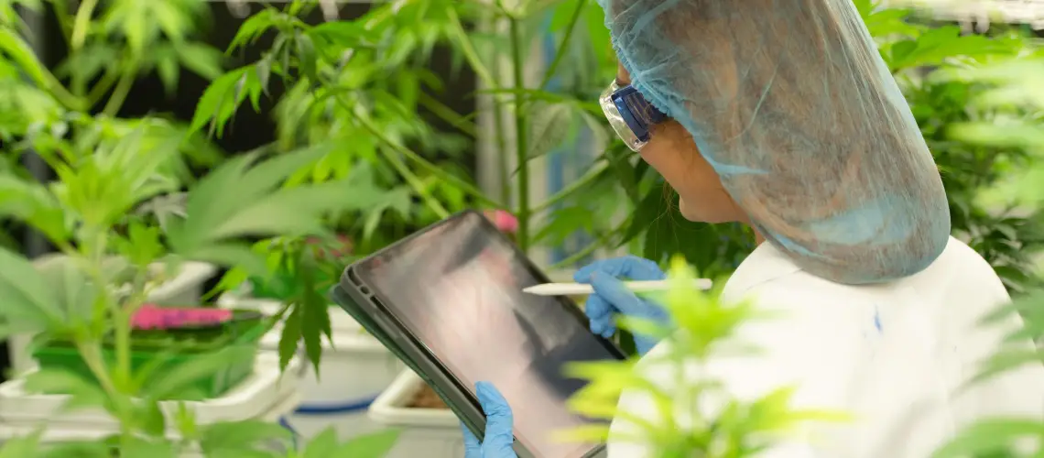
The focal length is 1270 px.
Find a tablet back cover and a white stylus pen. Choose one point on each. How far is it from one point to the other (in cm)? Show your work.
Tablet back cover: pixel (395, 348), depth ≈ 104.7 cm
White stylus pen: pixel (589, 289), depth ≈ 111.3 cm
Gap across the image ≈ 17.0 cm
Depth gap = 111.3 − 104.7 = 6.6 cm
Distance = √(gap across the image² + depth gap²) = √(17.0² + 6.6²) = 18.2 cm
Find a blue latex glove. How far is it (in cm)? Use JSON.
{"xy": [620, 295], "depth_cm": 115.8}
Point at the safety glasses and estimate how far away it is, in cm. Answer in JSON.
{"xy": [629, 114], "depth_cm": 99.3}
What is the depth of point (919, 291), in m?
0.969
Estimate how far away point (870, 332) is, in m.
0.929
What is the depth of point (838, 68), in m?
0.912
